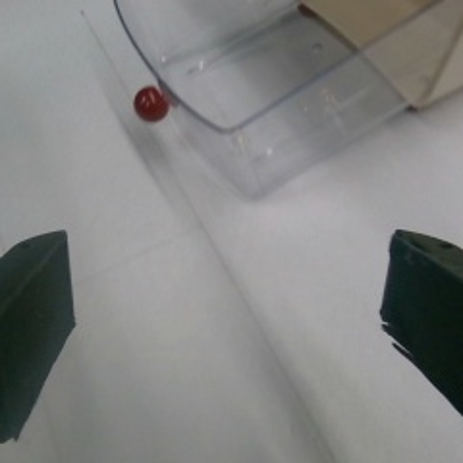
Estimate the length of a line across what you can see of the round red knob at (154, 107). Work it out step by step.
Physical size ≈ 1.6 cm
Edge pixels: (139, 92), (163, 116)
Apparent size = √((163 - 139)² + (116 - 92)²) = 34 px
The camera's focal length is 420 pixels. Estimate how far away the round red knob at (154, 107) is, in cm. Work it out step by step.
Depth = focal length × physical size / apparent size = 420 × 1.6 / 34 = 19.8 cm
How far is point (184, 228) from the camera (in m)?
0.201
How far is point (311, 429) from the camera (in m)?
0.153
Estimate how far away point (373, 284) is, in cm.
17.6
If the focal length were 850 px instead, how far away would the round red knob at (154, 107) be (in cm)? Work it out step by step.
Depth = focal length × physical size / apparent size = 850 × 1.6 / 34 = 40.0 cm
